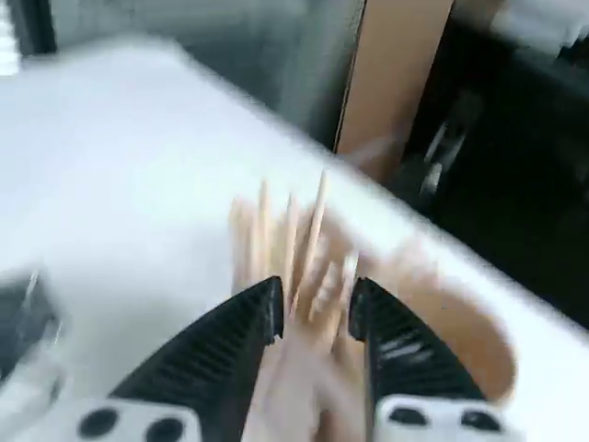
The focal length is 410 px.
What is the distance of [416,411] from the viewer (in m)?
0.077

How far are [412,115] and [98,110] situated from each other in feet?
4.697

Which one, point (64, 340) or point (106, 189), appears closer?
point (64, 340)

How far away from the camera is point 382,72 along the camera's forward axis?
1364 millimetres

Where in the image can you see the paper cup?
(469, 342)

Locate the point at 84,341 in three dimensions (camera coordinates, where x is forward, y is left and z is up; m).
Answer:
(0.321, 0.170, -0.092)

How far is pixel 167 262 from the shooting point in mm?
389

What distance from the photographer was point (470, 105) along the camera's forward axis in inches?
70.41

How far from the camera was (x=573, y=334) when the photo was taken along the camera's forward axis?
0.433 meters

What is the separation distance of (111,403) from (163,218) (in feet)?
1.212

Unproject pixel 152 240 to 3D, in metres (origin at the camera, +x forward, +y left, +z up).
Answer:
(0.404, 0.149, -0.019)

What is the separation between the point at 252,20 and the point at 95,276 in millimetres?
740

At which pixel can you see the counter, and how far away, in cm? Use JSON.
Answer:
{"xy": [111, 138], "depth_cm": 50.0}

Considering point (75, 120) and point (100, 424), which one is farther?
point (75, 120)

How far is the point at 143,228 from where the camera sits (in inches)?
16.23

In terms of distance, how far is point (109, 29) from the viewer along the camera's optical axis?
68.1 centimetres

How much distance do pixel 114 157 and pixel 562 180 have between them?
0.564 meters

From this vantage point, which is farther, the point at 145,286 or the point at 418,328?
the point at 145,286

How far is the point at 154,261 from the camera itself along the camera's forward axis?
0.388m
